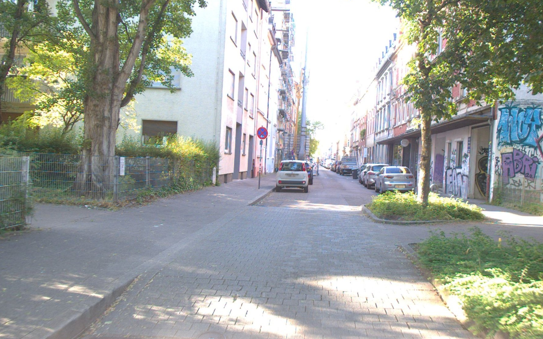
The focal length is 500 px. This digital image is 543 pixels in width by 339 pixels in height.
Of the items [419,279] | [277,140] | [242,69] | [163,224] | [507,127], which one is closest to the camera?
[419,279]

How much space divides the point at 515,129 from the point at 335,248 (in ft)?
51.2

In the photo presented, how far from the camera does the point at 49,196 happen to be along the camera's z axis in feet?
40.0

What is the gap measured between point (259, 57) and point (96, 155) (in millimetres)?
24531

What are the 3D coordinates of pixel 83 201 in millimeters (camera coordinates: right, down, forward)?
(-4499, 720, 11925)

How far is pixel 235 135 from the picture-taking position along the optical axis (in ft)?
91.5

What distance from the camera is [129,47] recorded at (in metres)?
15.9

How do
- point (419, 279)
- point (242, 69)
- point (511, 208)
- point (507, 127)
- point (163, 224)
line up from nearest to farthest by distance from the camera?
point (419, 279) < point (163, 224) < point (511, 208) < point (507, 127) < point (242, 69)

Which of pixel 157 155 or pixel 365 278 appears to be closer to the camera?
pixel 365 278

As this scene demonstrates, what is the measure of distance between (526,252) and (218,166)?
18198 mm

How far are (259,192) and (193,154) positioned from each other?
14.4 ft

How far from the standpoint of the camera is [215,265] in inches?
254

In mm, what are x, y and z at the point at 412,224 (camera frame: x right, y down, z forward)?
(3371, 1243, 11781)

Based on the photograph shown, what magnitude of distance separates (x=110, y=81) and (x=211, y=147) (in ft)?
28.2

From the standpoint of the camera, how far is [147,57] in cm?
1430

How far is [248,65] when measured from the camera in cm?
3127

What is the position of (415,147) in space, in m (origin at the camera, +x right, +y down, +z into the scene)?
(10.61, -1.53, 36.26)

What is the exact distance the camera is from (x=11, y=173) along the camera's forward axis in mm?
7694

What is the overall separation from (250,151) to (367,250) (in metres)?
28.8

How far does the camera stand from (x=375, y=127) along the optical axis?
205ft

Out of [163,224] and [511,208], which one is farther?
[511,208]

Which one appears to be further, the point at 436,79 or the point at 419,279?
the point at 436,79

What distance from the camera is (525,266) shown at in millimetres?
5112
